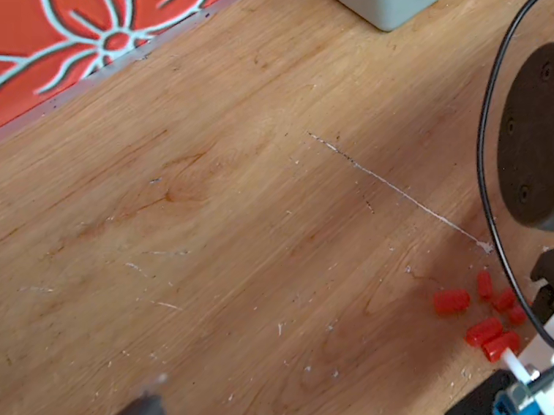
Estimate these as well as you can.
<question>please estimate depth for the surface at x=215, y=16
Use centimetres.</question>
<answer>51.9 cm</answer>
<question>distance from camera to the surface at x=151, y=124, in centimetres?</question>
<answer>46.2 cm</answer>
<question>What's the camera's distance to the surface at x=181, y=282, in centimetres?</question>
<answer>38.0 cm</answer>
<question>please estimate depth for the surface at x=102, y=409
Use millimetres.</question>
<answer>350 mm</answer>
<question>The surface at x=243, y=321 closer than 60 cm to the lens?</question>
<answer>yes</answer>
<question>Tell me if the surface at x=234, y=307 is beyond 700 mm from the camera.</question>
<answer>no</answer>
